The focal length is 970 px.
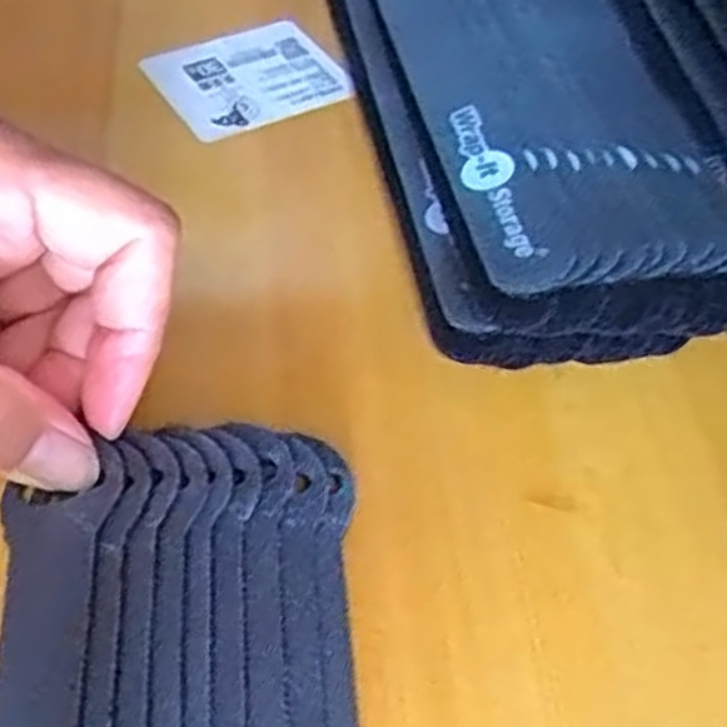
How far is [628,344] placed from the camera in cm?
24.1

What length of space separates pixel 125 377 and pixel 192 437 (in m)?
0.02

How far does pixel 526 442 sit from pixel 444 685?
0.06m

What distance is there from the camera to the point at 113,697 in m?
0.17

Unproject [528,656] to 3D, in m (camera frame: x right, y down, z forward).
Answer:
(0.032, 0.057, 0.196)

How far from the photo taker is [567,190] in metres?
0.24

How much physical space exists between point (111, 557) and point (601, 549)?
0.334 feet

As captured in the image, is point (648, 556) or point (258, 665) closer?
point (258, 665)

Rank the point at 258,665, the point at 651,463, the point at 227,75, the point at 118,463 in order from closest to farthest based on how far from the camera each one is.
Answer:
1. the point at 258,665
2. the point at 118,463
3. the point at 651,463
4. the point at 227,75

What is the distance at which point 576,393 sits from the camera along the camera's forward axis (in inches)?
9.51

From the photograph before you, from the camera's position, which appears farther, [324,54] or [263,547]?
[324,54]

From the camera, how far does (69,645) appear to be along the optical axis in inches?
7.05

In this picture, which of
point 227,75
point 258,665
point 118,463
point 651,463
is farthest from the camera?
point 227,75

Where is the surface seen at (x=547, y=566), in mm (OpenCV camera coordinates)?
(38, 42, 209)

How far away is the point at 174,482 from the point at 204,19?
0.25 metres

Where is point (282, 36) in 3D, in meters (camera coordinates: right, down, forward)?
(-0.028, -0.115, 0.335)

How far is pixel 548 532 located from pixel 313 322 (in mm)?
80

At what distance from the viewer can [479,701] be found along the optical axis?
0.19 metres

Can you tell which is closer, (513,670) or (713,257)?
(513,670)

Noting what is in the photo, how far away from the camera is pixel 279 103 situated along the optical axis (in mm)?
310

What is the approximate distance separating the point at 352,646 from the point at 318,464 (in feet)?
0.13

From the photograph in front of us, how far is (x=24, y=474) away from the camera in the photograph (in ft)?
0.65

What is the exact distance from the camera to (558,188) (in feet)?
0.79
